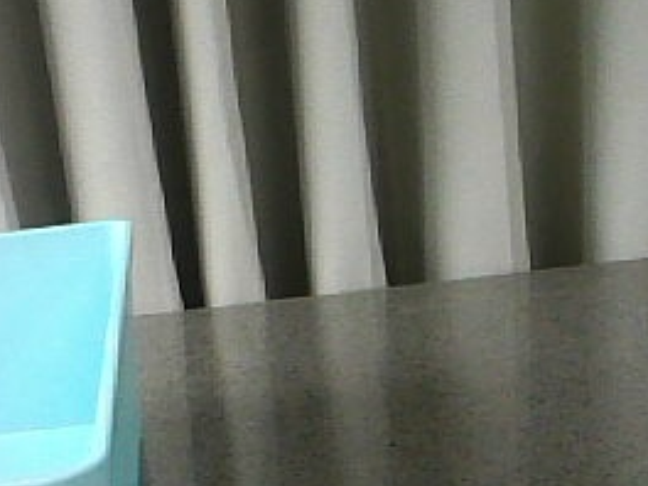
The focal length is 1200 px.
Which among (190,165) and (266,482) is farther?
(190,165)

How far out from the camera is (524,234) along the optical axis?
790mm

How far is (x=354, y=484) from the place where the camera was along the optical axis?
19.22 inches

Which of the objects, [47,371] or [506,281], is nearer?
[47,371]

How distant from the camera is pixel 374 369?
0.62 meters

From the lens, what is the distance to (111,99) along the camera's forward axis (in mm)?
743

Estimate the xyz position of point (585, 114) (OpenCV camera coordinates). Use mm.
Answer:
(162, -79, 776)

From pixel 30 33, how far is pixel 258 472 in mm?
380

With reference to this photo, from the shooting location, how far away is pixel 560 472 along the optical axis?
48.2cm

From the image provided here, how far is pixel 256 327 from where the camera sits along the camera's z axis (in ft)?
2.36

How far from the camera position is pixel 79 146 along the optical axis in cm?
75.7

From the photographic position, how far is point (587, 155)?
2.569ft

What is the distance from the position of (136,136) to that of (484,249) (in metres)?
0.23

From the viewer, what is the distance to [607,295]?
0.71 metres

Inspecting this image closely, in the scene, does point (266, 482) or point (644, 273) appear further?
point (644, 273)

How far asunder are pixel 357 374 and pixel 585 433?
13.8cm

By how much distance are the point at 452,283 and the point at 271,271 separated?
0.12 meters

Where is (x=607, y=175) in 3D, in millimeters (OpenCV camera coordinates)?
(177, -41, 779)

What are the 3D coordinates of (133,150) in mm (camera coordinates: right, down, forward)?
(-119, -58, 752)

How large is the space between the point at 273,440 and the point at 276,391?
0.07m

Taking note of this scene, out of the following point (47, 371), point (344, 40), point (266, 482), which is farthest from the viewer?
point (344, 40)

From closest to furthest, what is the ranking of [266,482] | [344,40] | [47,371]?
[266,482] → [47,371] → [344,40]

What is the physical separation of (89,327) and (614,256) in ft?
1.23
